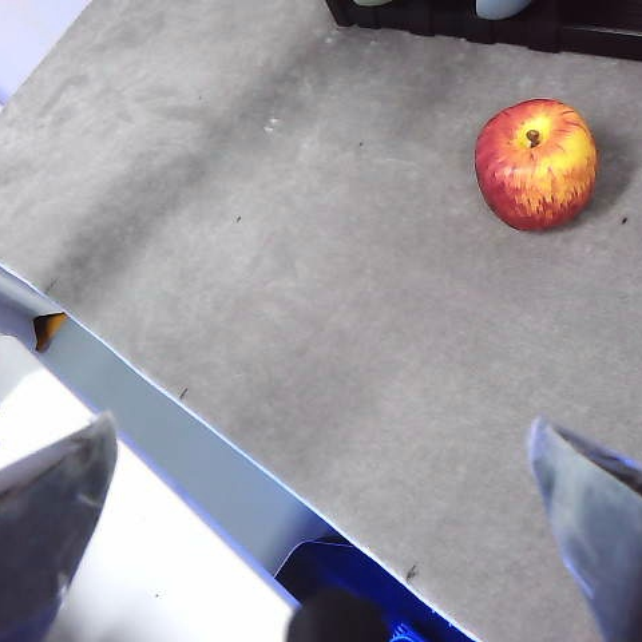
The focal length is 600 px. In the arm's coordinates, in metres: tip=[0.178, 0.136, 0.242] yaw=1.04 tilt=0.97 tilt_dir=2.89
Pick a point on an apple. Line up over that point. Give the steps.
Apple: at (535, 150)
Going straight down, the gripper lands at: (488, 583)
Error right in the image ~ 0.067 m
Error up in the image ~ 0.220 m
Image right, in the arm's axes = (cos(yaw), sin(yaw)) = (cos(1.04), sin(1.04)) = (0.506, 0.862)
Image up, in the arm's axes = (-sin(yaw), cos(yaw)) = (-0.862, 0.506)
Move = error right * image right + error up * image up = 0.067 * (0.506, 0.862) + 0.220 * (-0.862, 0.506) = (-0.156, 0.169) m
New position = tip + move = (0.178, 0.136) + (-0.156, 0.169) = (0.022, 0.305) m
Length of the move = sqrt((-0.156)**2 + 0.169**2) = 0.230 m
Already lined up (within 0.02 m)? 0.230 >= 0.02, so no
